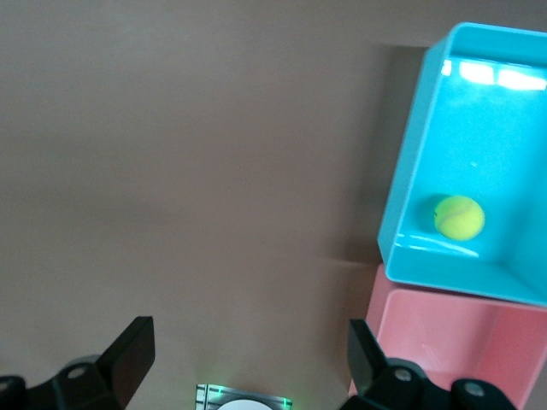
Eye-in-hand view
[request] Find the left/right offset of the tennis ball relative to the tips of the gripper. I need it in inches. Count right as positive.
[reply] +10.8
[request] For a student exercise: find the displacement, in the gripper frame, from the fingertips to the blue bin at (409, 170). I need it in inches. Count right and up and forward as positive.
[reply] (+7.4, +3.0, +10.7)
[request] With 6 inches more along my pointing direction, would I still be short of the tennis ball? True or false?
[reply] True
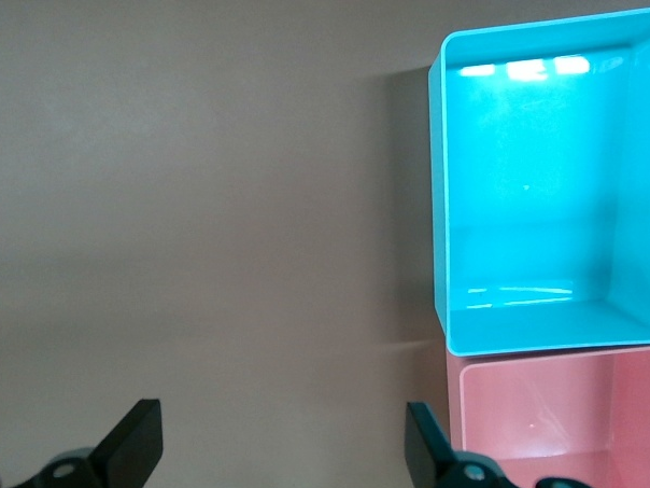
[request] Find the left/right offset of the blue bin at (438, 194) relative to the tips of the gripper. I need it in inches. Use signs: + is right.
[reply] +5.7
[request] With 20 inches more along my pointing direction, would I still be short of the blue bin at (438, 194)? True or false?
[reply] False
